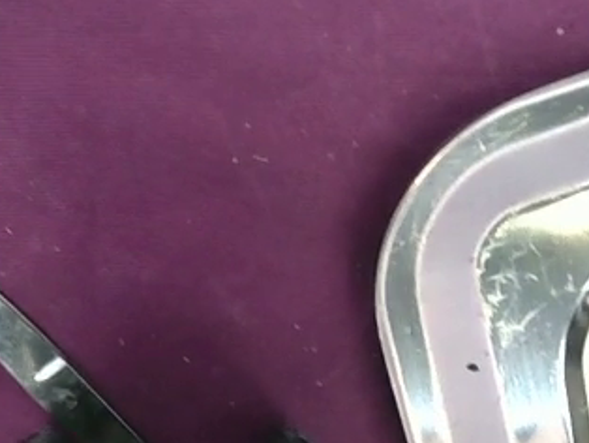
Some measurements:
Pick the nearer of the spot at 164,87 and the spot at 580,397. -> spot at 164,87
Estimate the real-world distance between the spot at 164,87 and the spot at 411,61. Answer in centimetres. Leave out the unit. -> 4.3
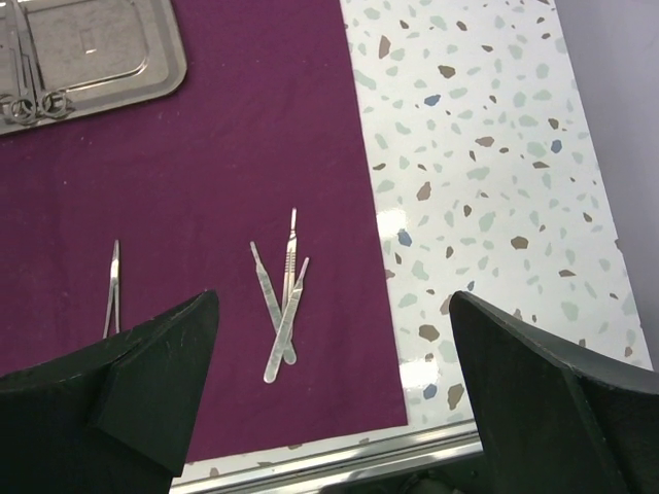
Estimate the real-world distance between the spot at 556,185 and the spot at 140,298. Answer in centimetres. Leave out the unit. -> 44.4
